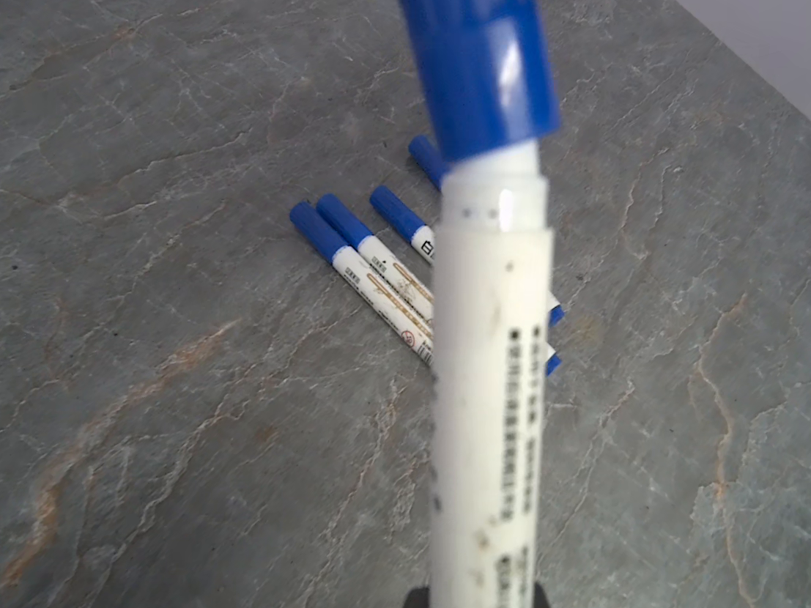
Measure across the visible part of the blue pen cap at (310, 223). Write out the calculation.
Real size ≈ 3.3 cm
Edge pixels: (294, 207), (337, 251)
Size in pixels = sqrt((337 - 294)^2 + (251 - 207)^2) = 62 px
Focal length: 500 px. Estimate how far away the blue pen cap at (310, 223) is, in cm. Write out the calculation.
Depth = focal length * real size / size in pixels = 500 * 3.3 / 62 = 26.6 cm
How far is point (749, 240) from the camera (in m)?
0.357
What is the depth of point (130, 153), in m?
0.265
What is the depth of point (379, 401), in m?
0.239
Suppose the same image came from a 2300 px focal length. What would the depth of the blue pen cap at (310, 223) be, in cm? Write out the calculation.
Depth = focal length * real size / size in pixels = 2300 * 3.3 / 62 = 122.4 cm
